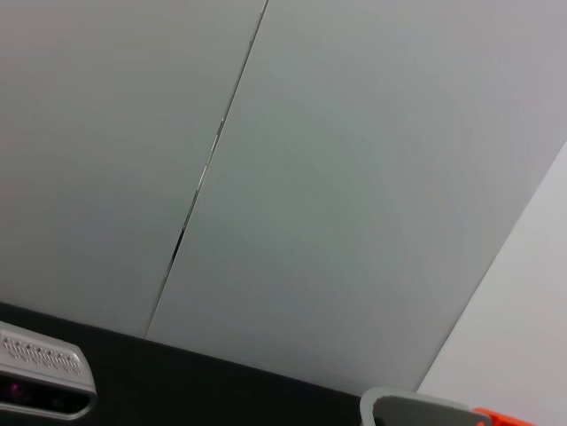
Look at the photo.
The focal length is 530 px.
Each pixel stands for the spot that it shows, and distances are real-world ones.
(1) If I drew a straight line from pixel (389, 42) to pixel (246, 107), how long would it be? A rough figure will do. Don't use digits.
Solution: Eighteen centimetres
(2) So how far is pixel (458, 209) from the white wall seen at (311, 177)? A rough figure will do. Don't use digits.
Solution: Twenty-one centimetres
